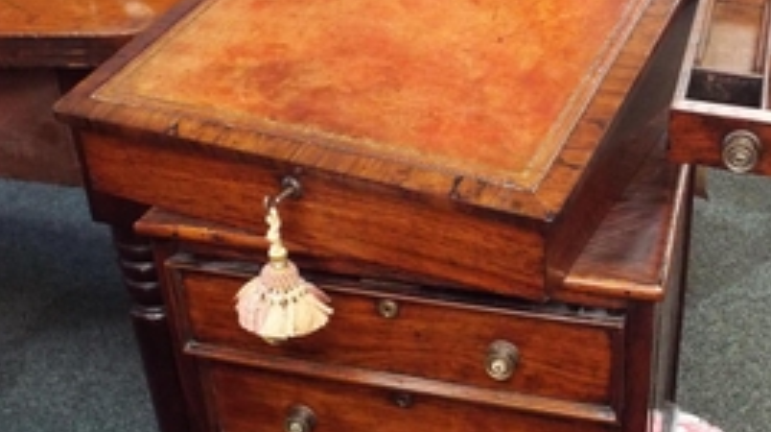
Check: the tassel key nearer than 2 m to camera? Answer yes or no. Yes.
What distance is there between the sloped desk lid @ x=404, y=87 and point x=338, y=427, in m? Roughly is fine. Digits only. 0.3
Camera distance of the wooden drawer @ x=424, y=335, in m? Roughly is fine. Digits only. 1.2
